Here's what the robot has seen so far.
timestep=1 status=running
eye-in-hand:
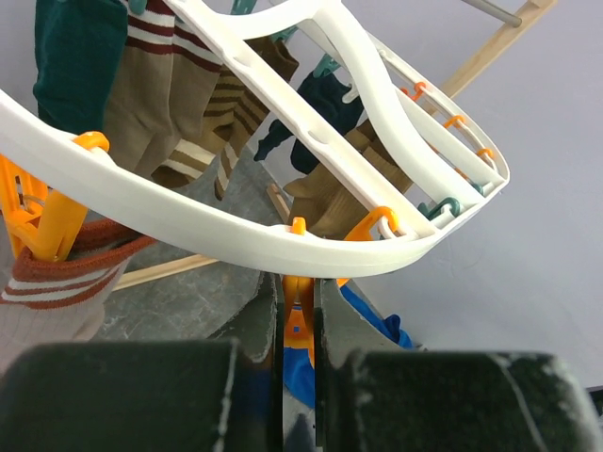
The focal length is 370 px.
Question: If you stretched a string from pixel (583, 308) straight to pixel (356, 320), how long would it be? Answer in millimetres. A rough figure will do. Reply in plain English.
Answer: Best guess: 728 mm.

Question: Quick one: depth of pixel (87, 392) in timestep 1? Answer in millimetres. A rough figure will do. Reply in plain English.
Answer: Approximately 31 mm.

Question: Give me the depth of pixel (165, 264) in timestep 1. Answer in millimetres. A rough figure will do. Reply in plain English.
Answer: About 620 mm.

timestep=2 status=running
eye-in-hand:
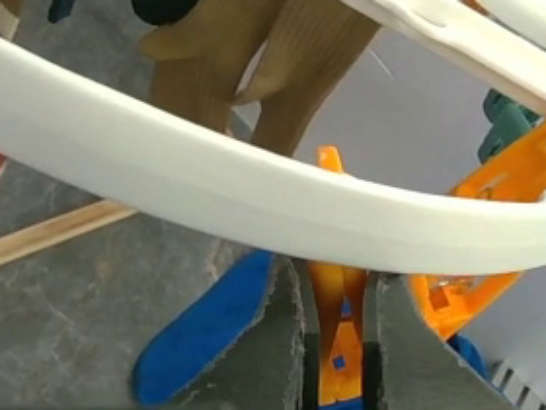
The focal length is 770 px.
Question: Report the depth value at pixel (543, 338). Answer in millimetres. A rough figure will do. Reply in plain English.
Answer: 869 mm or so.

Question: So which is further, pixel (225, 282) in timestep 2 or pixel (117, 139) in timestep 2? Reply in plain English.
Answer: It's pixel (225, 282) in timestep 2.

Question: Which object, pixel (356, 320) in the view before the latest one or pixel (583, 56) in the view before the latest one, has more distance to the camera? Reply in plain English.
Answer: Pixel (583, 56) in the view before the latest one lies farther out.

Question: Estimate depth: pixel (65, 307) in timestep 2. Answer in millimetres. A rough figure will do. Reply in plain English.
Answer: I'd estimate 689 mm.

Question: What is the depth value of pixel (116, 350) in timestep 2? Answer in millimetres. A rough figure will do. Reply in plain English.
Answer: 692 mm.

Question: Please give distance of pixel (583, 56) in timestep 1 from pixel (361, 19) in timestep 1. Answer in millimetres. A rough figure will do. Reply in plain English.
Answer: Around 367 mm.

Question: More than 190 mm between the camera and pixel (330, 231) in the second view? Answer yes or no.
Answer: no

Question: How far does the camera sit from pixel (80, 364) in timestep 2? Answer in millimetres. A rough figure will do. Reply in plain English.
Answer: I'd estimate 672 mm.

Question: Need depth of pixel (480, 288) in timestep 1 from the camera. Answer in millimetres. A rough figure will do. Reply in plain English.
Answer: The depth is 733 mm.

